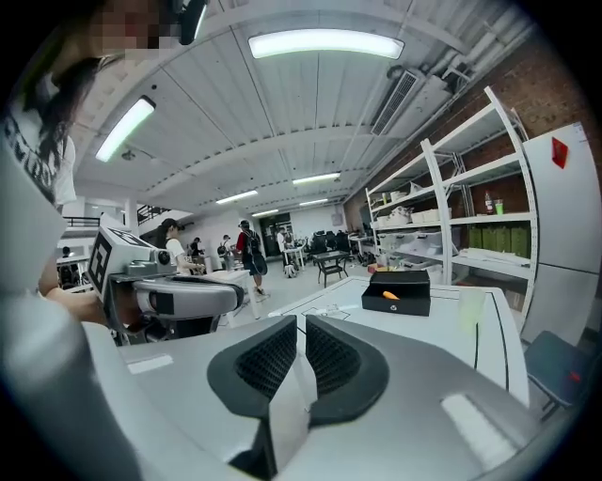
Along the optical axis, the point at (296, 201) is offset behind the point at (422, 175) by 10 feet.
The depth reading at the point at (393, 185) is 9 feet.
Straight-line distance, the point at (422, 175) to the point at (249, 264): 13 feet.
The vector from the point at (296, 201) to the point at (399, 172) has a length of 12 feet.
